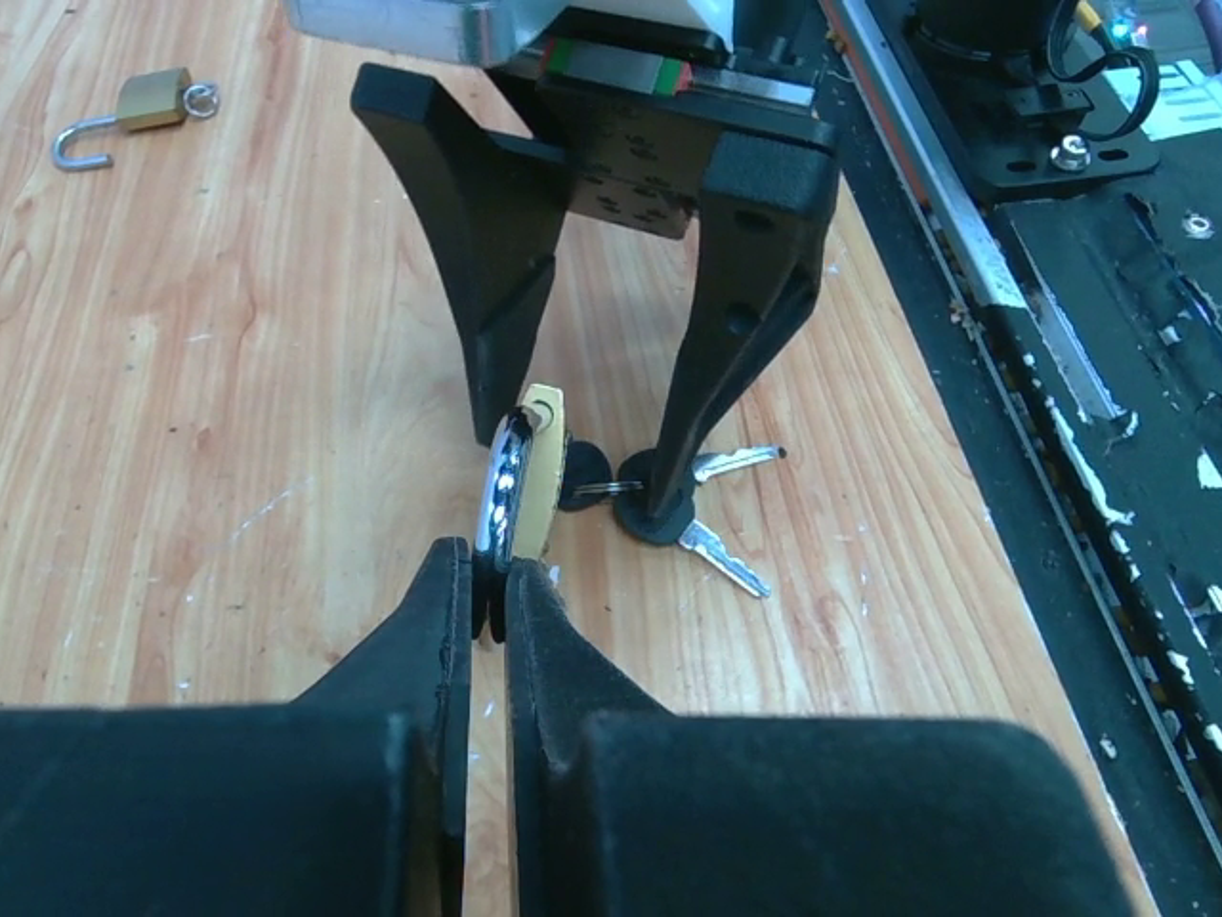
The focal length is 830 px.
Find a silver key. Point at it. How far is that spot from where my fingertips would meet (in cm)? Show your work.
Where the fingertips would meet: pixel (499, 570), depth ~ 14.9 cm
Silver key: pixel (699, 539), depth ~ 25.7 cm
Ahead = object depth - fingertip depth = 25.7 - 14.9 = 10.8 cm
Right of the fingertips ~ 6.2 cm
Down from the fingertips ~ 0.4 cm
Total distance = sqrt(ahead**2 + right**2 + down**2) = sqrt(10.8**2 + 6.2**2 + 0.4**2) = 12.5 cm
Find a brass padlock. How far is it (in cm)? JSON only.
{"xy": [159, 96], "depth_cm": 40.6}
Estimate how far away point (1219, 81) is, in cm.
34.6
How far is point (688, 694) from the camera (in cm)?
23.6
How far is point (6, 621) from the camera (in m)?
0.272
